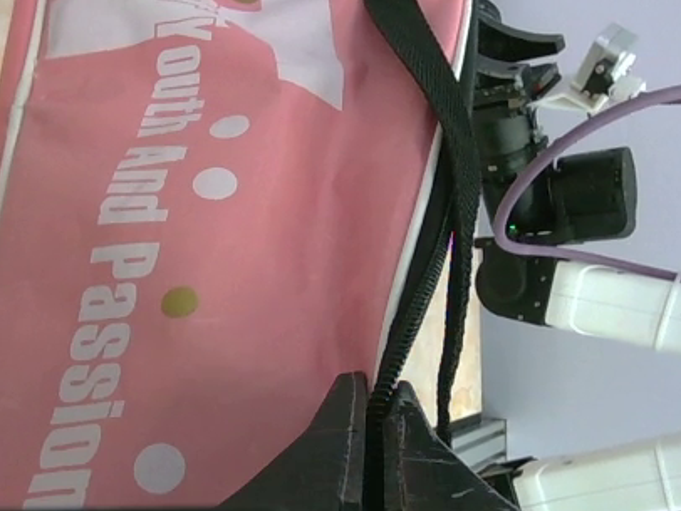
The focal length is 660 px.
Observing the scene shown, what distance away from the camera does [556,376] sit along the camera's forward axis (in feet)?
2.757

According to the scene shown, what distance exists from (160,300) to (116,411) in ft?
0.091

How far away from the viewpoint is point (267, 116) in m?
0.185

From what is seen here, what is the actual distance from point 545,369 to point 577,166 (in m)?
0.423

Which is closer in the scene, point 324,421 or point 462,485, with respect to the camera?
point 462,485

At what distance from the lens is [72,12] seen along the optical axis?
19.3 centimetres

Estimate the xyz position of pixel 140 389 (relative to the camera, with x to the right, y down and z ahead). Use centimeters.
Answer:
(-4.6, 3.1, 14.9)

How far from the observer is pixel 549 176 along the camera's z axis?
0.511 m

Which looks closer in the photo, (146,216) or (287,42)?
(146,216)

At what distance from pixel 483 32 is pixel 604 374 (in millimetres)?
480

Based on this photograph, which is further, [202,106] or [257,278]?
[202,106]

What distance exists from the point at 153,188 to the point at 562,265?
401 millimetres

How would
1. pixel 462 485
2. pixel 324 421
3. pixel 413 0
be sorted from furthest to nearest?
pixel 413 0, pixel 324 421, pixel 462 485

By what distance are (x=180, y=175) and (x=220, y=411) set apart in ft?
0.208

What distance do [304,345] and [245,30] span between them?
99mm

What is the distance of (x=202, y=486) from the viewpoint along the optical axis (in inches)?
5.50

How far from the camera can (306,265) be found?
0.169 m

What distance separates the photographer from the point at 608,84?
0.453 meters

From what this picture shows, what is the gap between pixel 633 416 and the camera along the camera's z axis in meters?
0.782

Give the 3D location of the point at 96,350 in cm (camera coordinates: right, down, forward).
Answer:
(-5.7, 2.3, 15.4)

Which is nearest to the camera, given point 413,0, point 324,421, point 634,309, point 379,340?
point 324,421

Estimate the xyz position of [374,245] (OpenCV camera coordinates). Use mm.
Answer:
(9, -2, 165)

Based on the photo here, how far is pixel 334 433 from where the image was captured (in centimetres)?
10.6
